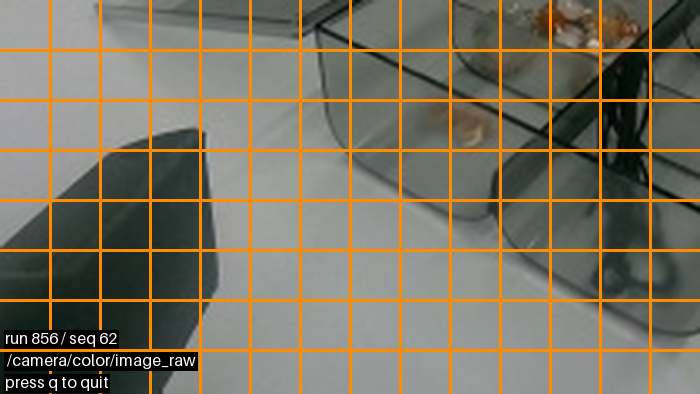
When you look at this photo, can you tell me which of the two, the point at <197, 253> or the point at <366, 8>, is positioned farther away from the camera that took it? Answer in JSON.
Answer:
{"answer": "point at <366, 8>"}
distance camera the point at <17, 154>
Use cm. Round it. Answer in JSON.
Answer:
{"answer_cm": 24}
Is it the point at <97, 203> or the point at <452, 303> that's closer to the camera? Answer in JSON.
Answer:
{"answer": "point at <97, 203>"}
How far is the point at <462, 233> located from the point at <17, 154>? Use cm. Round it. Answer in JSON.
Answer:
{"answer_cm": 14}
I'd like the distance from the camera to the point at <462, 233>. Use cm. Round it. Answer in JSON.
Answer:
{"answer_cm": 20}
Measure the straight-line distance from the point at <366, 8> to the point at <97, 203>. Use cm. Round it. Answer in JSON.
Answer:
{"answer_cm": 14}
